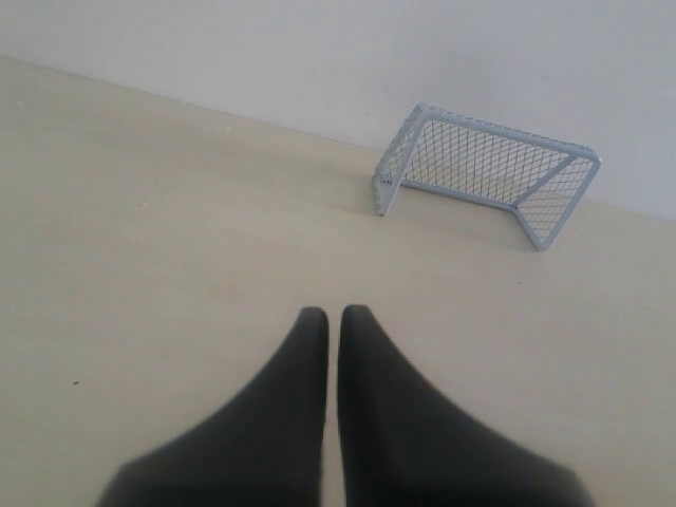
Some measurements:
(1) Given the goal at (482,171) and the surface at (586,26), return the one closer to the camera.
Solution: surface at (586,26)
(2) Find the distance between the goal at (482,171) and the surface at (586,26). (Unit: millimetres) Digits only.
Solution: 211
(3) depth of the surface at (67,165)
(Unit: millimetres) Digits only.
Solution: 478
